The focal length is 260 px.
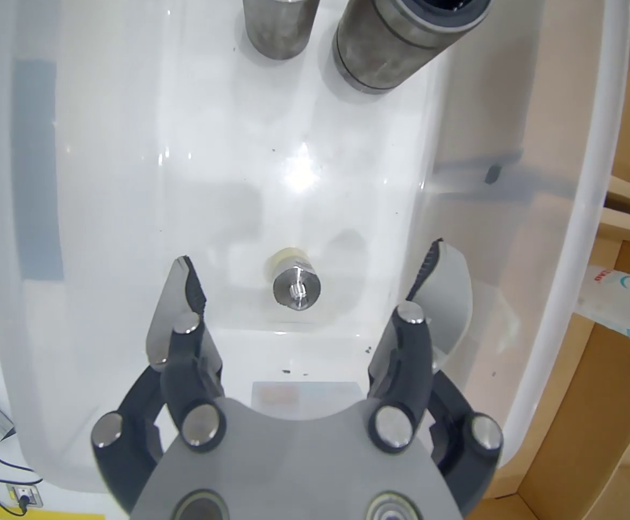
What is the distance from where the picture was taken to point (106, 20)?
120 millimetres

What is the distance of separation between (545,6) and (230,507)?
0.201m

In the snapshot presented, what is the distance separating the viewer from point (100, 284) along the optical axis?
159mm

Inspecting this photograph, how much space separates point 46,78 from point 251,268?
0.529 ft

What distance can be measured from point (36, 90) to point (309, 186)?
0.552 feet

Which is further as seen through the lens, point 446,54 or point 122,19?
point 446,54

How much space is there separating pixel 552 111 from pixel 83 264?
0.260 meters

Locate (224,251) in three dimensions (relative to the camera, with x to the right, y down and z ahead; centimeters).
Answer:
(-6.1, -0.6, 16.8)

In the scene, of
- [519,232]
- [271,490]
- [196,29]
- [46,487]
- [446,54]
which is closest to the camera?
[271,490]

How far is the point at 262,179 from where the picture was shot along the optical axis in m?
0.160

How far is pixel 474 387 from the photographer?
13.0cm

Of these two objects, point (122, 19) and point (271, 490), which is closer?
point (271, 490)

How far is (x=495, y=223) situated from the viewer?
12.4cm

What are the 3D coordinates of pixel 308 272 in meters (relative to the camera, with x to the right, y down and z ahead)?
(-0.004, 0.006, 0.133)

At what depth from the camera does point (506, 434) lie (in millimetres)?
113

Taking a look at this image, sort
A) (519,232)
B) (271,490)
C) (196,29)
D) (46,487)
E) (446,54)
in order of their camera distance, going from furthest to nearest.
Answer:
(46,487) > (446,54) > (196,29) > (519,232) > (271,490)

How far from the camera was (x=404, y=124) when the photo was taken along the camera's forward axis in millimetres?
165

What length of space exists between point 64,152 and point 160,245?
7.6cm

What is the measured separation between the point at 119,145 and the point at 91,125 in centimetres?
1.8

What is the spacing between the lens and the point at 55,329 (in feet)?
0.533

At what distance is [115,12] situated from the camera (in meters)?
0.120

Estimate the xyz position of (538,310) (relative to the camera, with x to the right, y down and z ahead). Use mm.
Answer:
(92, 21, 103)
